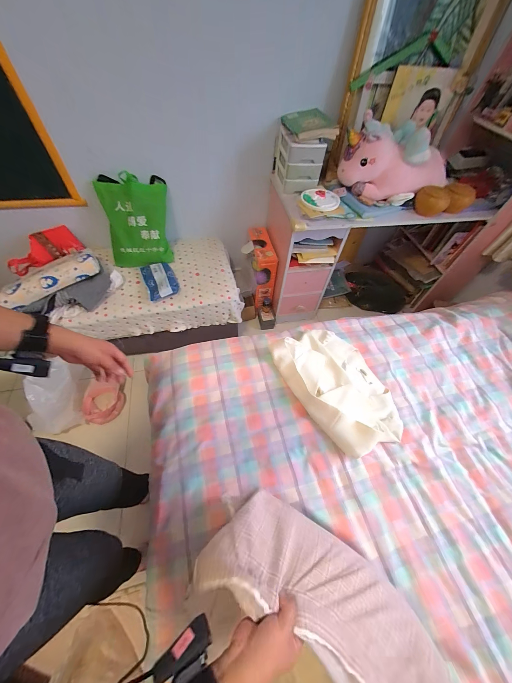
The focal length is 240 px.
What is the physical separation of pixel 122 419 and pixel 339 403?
1.10m

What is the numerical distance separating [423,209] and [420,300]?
672 mm

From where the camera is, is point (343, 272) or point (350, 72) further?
point (343, 272)

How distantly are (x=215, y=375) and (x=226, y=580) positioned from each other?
1.731 ft

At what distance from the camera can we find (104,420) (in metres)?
1.20

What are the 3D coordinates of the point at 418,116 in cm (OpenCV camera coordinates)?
(69.1, -95.3, 101.4)

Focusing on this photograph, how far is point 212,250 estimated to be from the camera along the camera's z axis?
1.34m

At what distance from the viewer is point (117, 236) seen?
1216mm

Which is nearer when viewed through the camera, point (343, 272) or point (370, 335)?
point (370, 335)

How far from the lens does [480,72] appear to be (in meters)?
1.02

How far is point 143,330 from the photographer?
1166 millimetres

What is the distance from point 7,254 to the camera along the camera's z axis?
1.22 m

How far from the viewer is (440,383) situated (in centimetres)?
86.2

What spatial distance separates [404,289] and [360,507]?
54.85 inches

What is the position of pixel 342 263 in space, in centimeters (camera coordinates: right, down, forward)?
(63.7, -57.0, 175.5)

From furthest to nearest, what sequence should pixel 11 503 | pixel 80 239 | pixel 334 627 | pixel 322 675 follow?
1. pixel 80 239
2. pixel 322 675
3. pixel 334 627
4. pixel 11 503

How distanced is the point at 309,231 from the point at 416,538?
1.06 m

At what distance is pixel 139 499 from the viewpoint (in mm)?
924

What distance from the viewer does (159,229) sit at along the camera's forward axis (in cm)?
118.4

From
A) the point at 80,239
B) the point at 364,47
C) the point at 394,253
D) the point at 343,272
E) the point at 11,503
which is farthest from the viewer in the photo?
the point at 343,272

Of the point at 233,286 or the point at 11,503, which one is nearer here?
the point at 11,503

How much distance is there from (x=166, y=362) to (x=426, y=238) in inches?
64.46

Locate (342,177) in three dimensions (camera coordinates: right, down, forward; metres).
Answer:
(0.374, -0.712, 1.035)
